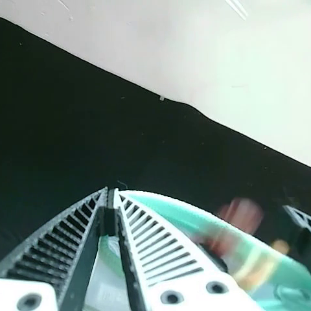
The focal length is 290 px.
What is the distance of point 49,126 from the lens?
411 millimetres

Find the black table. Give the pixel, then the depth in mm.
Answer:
(27,130), 400 mm

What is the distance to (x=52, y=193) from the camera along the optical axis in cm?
35.3

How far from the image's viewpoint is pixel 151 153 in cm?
41.9

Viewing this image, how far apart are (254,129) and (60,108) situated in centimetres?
29.3

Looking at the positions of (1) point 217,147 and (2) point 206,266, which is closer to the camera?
(2) point 206,266

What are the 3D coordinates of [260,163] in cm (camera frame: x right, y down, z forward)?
(15.2, 1.2, 44.6)

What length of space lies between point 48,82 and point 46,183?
0.185 metres

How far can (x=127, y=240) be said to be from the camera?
10.0 centimetres

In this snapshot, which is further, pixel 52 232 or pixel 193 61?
pixel 193 61

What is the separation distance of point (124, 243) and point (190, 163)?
0.327 metres

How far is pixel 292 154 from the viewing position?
458 mm

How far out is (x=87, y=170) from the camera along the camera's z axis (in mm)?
382

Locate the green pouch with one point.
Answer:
(256,268)

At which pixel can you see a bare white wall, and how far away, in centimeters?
(221, 58), 41.1 centimeters

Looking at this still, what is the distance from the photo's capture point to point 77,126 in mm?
420

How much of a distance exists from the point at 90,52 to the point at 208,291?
49.3cm

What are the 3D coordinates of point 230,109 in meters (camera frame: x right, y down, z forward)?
(0.112, -0.069, 0.455)

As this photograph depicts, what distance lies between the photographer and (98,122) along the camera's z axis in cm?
43.3
